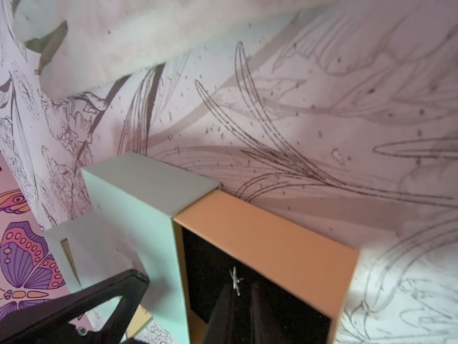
> how much to nudge the hand left or right for the jewelry box at 132,192
(in centimetres)
Left 5.8 centimeters
> Let me know the depth of the jewelry box at 132,192. (in centimetres)
12.1 centimeters
